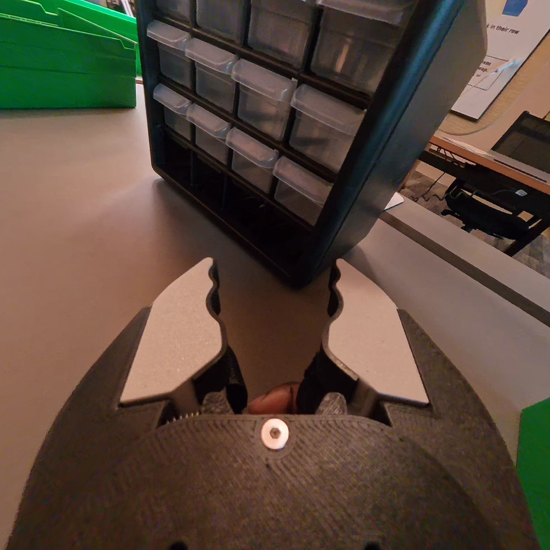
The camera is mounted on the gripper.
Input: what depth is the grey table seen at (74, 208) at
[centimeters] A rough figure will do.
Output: 23
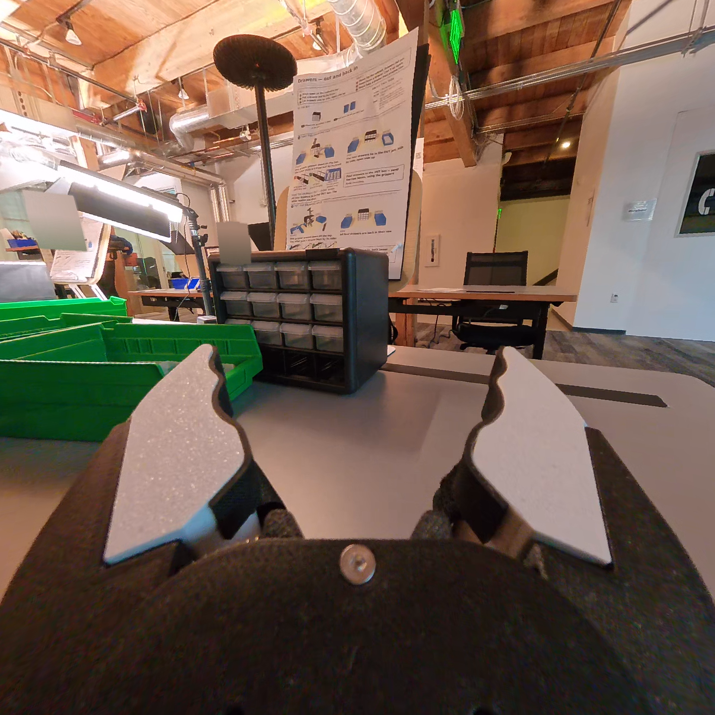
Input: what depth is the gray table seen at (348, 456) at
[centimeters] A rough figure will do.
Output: 32
